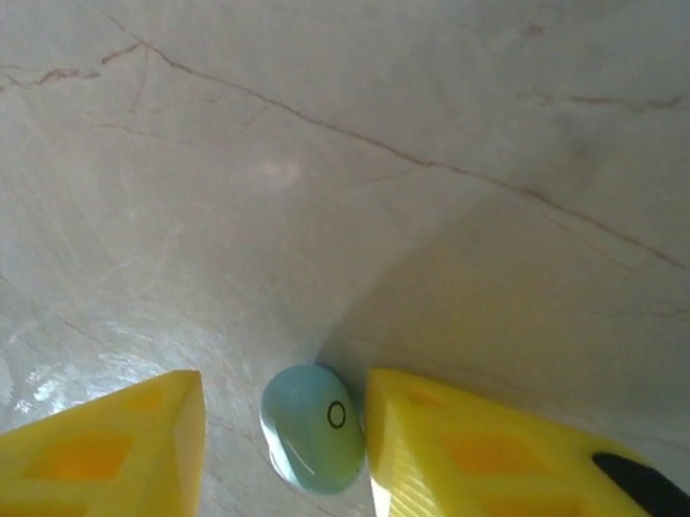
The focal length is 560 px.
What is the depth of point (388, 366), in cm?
8.9
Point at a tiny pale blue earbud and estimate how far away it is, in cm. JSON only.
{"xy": [310, 421], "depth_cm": 8.7}
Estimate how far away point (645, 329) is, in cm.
6.4
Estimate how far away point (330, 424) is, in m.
0.09
